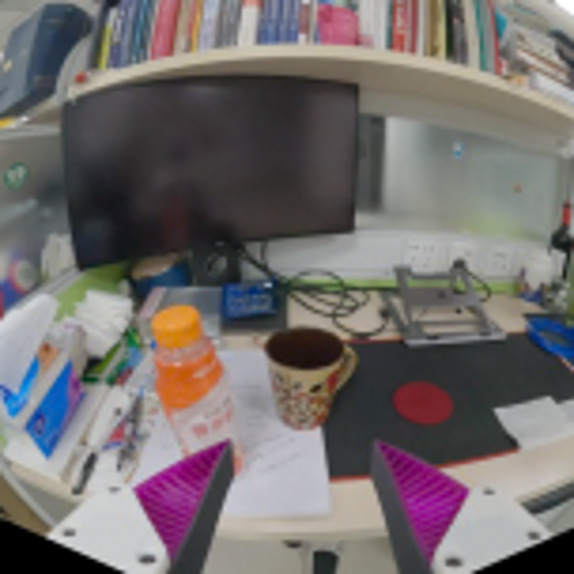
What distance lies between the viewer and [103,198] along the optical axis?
49.3cm

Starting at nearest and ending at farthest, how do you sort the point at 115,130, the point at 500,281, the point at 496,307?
the point at 115,130 < the point at 496,307 < the point at 500,281

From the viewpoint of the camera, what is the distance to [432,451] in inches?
13.19

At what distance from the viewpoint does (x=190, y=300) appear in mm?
636

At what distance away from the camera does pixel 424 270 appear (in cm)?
75.1

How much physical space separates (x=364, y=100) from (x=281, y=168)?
0.840ft

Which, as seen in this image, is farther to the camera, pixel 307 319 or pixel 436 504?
pixel 307 319

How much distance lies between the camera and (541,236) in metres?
0.728

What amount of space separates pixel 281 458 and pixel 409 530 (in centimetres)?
29.2

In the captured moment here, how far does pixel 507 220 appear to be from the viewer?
72.2 centimetres

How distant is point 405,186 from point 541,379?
0.510m

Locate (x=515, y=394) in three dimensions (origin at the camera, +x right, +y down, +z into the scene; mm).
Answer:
(358, 161, 404)

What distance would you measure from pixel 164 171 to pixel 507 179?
79.6 centimetres

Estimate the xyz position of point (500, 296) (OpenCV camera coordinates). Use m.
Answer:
(0.560, 0.014, 0.738)

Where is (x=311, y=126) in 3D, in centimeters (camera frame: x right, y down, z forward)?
(4.2, -30.0, 56.1)

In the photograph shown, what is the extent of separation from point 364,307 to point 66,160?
662mm

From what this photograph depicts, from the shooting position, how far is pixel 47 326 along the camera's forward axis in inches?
12.52

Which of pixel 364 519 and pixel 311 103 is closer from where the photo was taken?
pixel 364 519

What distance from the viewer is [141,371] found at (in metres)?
0.466

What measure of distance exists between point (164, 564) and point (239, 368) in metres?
0.444

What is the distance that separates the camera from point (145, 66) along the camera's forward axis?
39.3cm

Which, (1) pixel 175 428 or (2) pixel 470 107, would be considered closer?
(1) pixel 175 428

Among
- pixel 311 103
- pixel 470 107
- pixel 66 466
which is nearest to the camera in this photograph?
pixel 66 466
